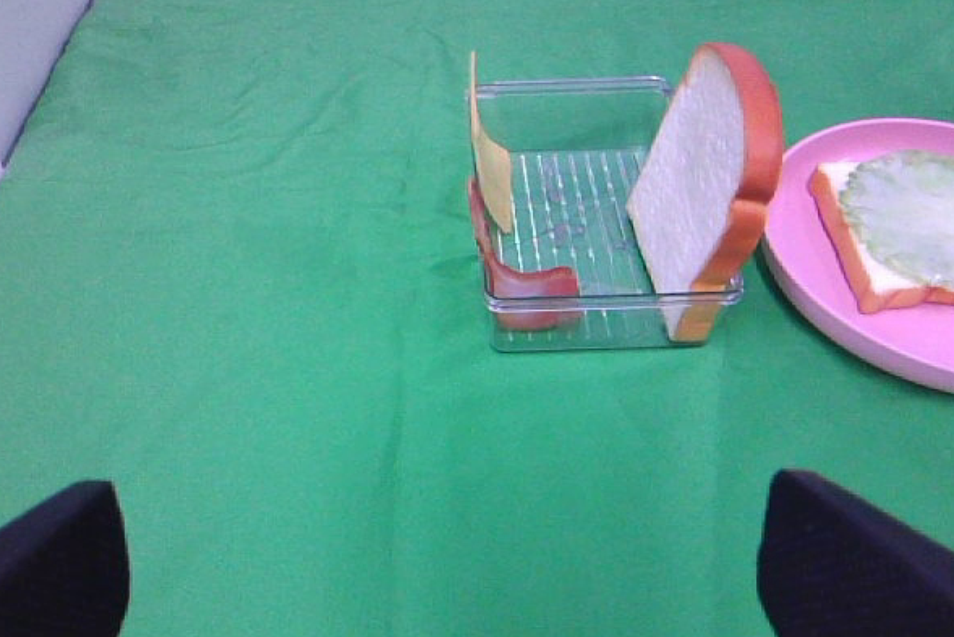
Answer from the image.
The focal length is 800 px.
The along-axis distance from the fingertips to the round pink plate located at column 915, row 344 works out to 302 mm.
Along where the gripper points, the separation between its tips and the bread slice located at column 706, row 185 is 294 mm.
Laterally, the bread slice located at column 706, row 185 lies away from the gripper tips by 136 mm right.
